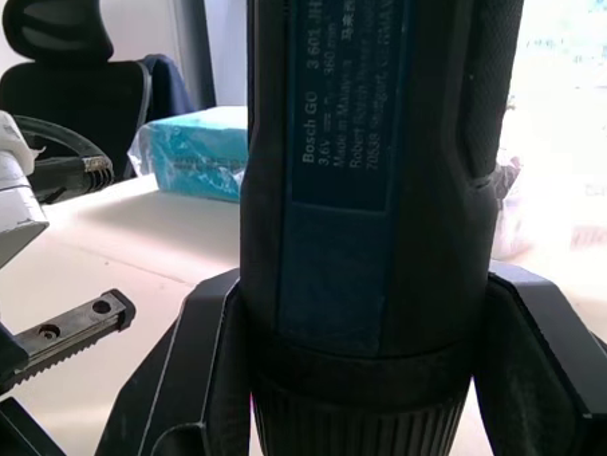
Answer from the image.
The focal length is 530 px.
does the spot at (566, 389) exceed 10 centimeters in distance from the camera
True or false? false
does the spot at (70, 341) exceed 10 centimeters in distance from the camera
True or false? true
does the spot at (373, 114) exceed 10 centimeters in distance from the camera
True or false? false
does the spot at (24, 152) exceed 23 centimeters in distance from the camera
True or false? false
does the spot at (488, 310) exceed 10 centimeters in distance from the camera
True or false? false
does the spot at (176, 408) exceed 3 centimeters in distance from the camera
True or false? true
